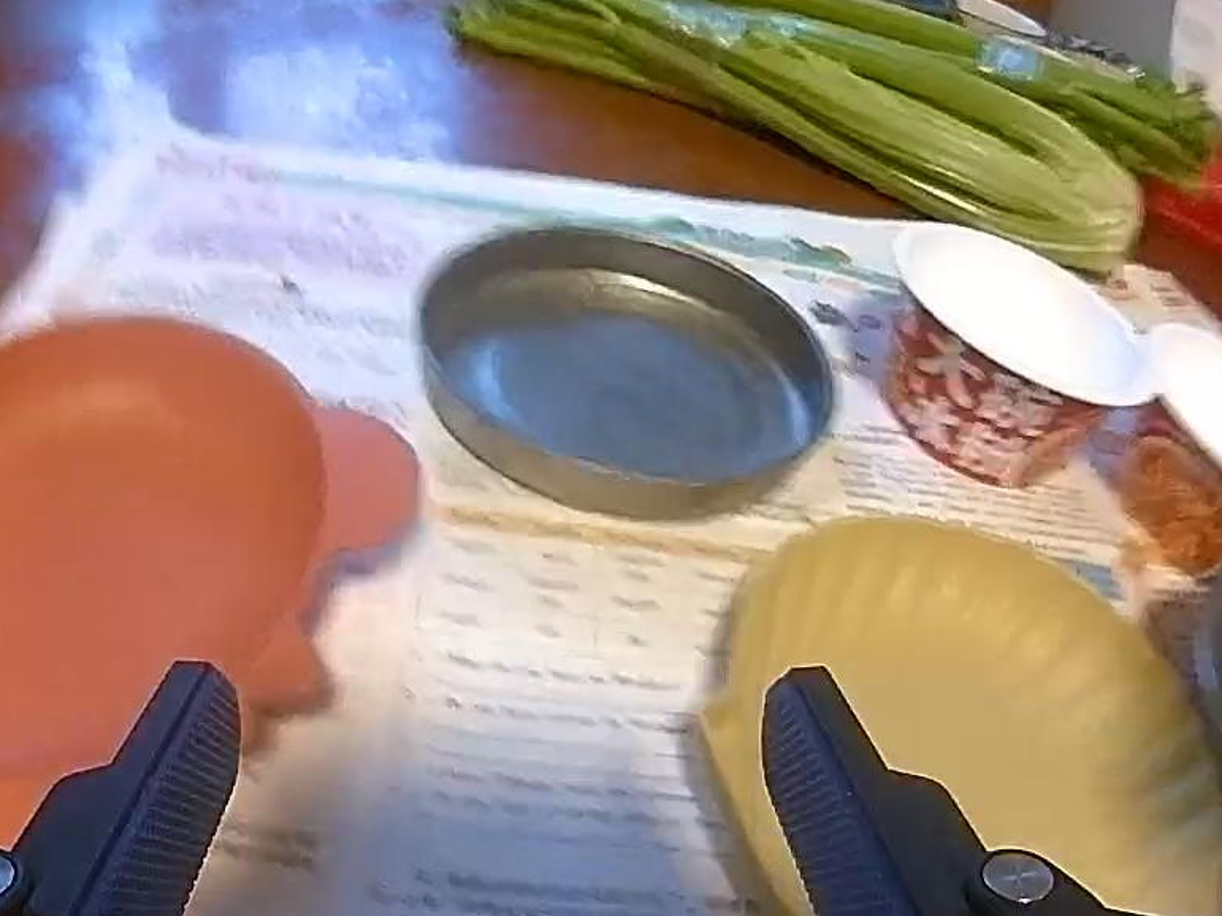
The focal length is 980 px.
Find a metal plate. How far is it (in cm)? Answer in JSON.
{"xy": [620, 374], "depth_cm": 32.8}
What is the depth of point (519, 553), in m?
0.261
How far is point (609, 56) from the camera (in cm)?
53.0
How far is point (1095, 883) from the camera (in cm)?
19.4
